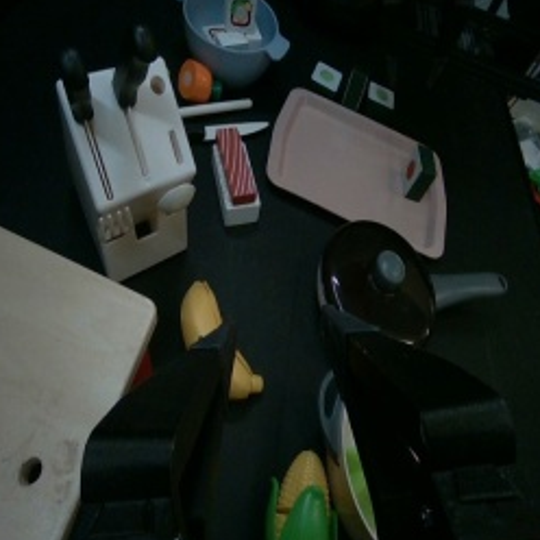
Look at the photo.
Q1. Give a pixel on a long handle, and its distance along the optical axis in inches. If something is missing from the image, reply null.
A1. column 471, row 288, 13 inches

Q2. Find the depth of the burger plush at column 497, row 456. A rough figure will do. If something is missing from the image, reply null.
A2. null

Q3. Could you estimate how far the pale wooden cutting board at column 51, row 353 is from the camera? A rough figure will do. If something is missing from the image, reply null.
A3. 7 inches from the camera.

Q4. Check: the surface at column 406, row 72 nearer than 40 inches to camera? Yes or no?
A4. yes

